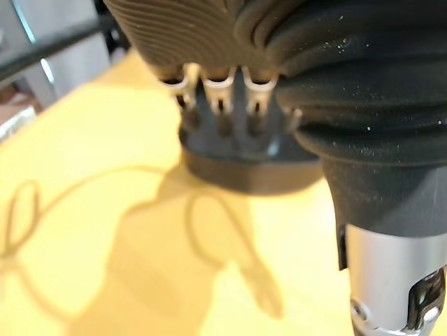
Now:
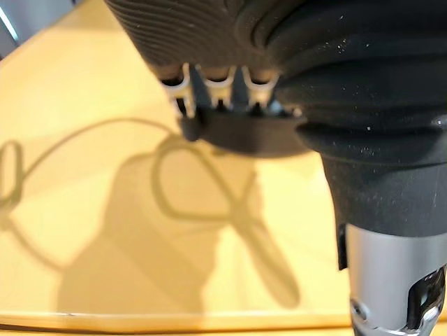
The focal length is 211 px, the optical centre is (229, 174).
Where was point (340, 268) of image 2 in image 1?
on the gripper
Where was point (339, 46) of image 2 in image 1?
on the gripper
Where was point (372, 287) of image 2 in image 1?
on the gripper
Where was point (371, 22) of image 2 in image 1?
on the gripper
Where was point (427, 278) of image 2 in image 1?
on the gripper
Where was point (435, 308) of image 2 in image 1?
on the gripper
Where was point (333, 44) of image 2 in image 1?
on the gripper
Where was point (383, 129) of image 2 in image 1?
on the gripper
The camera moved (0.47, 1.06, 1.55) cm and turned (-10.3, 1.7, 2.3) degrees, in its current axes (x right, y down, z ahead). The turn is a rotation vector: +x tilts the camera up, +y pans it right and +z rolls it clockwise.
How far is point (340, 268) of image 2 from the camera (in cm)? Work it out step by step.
Match in image 1: it moves with the camera, so can't triangulate
Estimated depth ≈ 6.5 cm
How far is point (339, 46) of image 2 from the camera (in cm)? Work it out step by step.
Match in image 1: it moves with the camera, so can't triangulate
Estimated depth ≈ 4.7 cm
